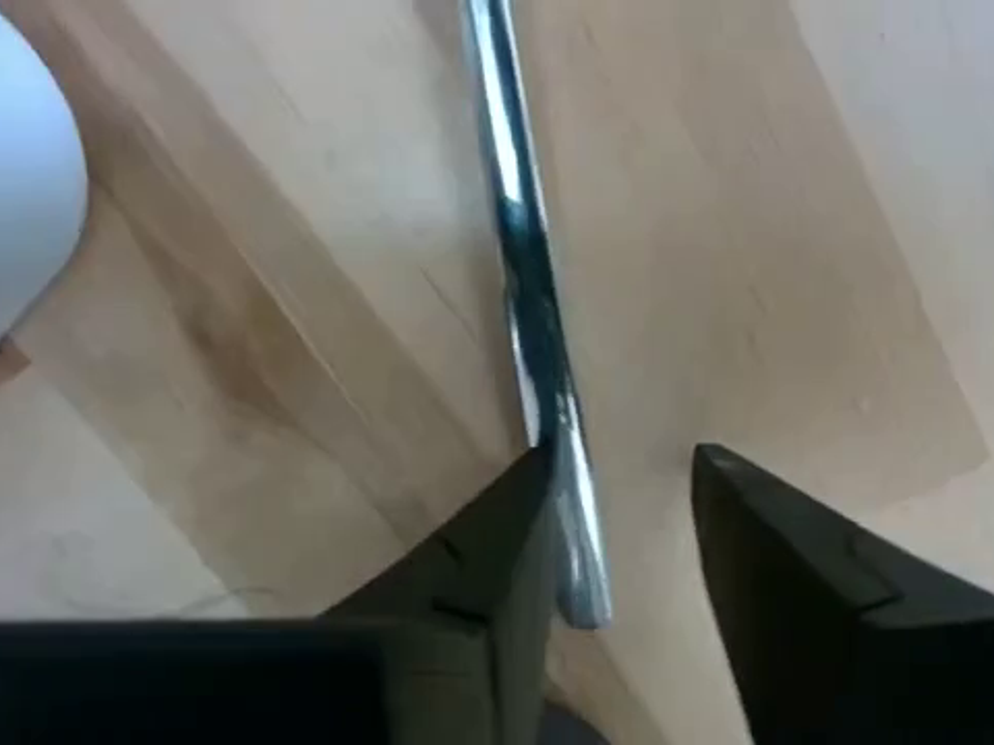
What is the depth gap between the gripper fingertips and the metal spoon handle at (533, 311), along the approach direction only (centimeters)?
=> roughly 0.6 cm
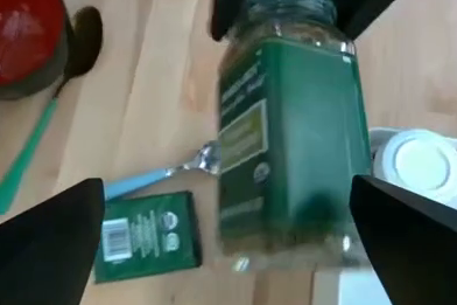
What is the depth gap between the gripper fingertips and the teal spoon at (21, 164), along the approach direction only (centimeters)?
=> roughly 20.4 cm
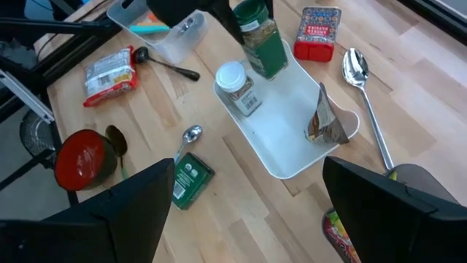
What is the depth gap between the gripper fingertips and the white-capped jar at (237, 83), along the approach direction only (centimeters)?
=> roughly 24.2 cm
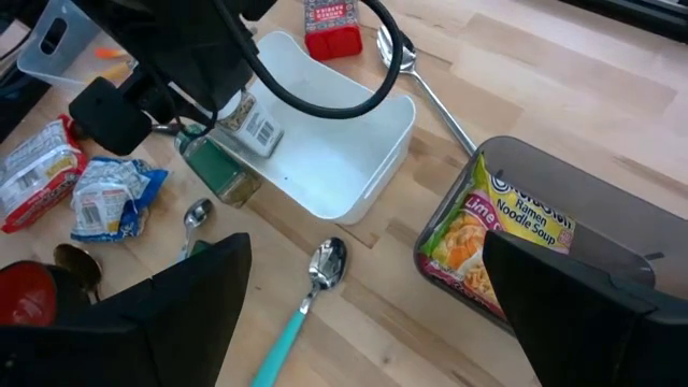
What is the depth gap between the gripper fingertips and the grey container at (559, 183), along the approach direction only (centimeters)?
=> roughly 16.2 cm
